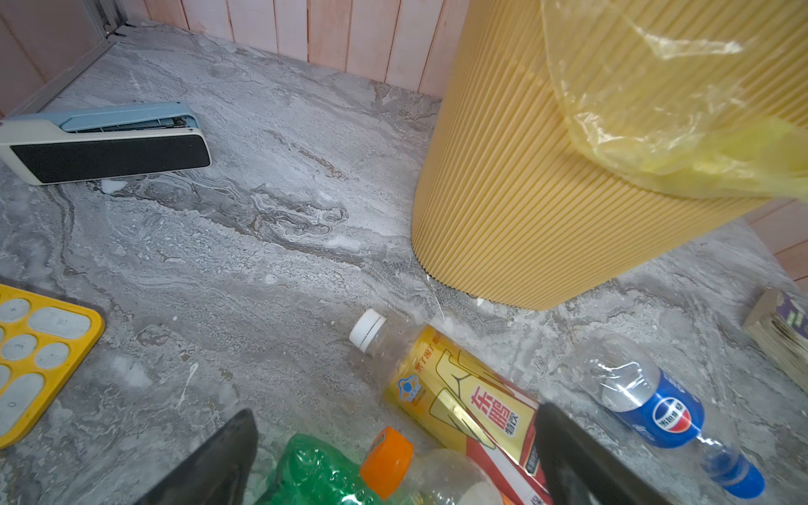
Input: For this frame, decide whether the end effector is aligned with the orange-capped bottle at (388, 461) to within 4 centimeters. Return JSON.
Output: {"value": false}
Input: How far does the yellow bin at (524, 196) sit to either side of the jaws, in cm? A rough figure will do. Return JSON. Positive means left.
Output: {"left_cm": -9}
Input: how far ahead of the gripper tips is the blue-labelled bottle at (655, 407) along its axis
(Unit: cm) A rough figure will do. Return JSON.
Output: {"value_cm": 10}
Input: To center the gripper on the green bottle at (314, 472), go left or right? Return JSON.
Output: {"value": "left"}
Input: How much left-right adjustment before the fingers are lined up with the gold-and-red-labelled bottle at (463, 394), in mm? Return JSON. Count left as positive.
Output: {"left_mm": -47}
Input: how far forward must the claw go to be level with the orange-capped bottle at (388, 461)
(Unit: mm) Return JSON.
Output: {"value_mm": 31}
